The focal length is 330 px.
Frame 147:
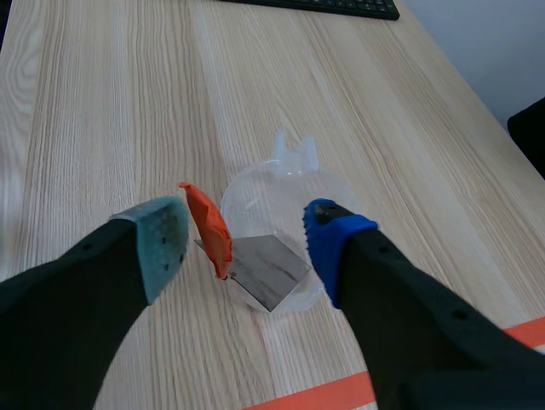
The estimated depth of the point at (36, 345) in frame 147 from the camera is 7.1 cm.
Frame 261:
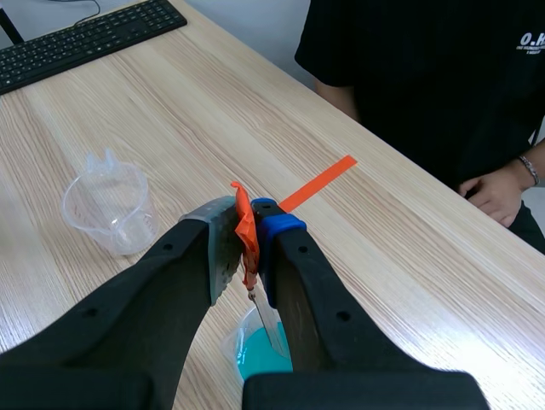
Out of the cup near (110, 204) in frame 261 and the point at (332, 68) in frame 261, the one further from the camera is the point at (332, 68) in frame 261.
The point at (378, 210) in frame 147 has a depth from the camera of 33.6 cm.
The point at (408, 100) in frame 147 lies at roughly 45.2 cm from the camera.
